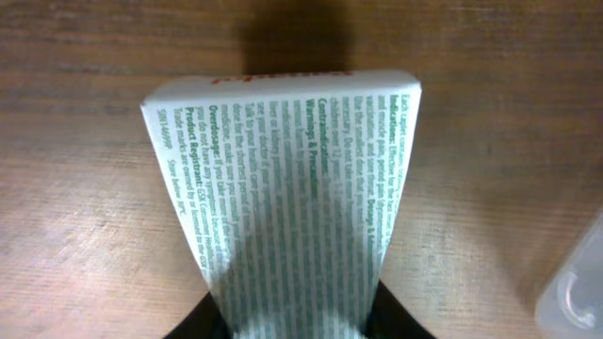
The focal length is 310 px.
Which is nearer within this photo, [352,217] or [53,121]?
[352,217]

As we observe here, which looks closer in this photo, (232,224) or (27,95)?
(232,224)

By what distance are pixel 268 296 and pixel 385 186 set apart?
0.04m

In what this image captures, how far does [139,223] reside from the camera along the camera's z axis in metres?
0.11

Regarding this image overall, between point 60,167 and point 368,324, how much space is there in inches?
4.14

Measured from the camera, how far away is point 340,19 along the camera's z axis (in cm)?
8.2

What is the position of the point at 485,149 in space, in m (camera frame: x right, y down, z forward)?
(0.058, -0.007, 0.096)

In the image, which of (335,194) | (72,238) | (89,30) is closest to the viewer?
(335,194)

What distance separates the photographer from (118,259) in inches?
4.46

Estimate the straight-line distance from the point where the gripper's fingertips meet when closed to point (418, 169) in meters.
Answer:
0.05

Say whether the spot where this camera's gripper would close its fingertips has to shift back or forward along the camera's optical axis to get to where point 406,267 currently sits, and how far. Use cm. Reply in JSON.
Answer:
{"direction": "forward", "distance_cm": 1.9}

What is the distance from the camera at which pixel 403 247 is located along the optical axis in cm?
11.0

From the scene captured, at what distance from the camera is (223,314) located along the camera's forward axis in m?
0.07

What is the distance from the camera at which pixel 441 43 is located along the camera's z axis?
84mm

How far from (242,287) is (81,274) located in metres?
0.09

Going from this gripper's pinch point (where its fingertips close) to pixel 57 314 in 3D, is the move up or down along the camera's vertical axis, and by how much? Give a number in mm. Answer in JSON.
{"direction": "down", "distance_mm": 26}

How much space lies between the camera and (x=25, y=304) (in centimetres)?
12.2

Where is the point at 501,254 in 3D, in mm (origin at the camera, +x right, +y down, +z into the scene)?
(73, 31, 112)

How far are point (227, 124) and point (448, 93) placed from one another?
0.07 m

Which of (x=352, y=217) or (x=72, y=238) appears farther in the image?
(x=72, y=238)

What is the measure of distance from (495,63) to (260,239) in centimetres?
8.1

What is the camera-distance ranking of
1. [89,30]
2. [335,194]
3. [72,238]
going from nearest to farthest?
1. [335,194]
2. [89,30]
3. [72,238]

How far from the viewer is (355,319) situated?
7.3cm

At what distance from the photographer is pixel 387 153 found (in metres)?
0.06

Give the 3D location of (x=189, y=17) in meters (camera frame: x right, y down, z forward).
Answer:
(-0.031, -0.041, 0.082)

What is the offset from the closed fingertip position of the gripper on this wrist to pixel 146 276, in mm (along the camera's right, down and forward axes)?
(-59, 7, 21)
